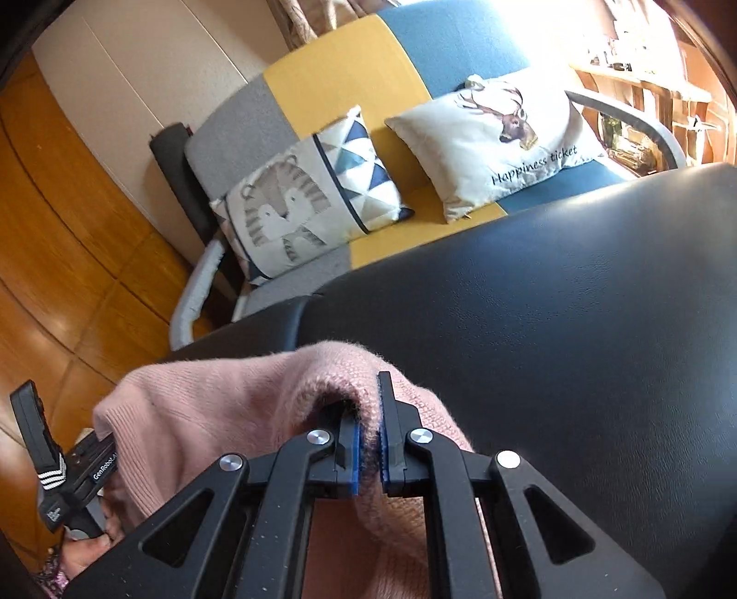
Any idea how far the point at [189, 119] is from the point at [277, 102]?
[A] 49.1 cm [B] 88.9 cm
[A] 49.1 cm
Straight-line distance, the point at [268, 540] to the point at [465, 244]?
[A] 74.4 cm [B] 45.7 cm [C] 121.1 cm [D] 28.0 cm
[D] 28.0 cm
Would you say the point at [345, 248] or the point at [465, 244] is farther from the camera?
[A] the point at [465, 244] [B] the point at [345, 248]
[B] the point at [345, 248]
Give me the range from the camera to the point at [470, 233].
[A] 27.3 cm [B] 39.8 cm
[A] 27.3 cm
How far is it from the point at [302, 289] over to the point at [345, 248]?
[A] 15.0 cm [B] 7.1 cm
[A] 15.0 cm
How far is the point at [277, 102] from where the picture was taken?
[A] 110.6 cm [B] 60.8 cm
[B] 60.8 cm
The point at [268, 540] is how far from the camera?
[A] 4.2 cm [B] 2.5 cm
[A] 4.2 cm
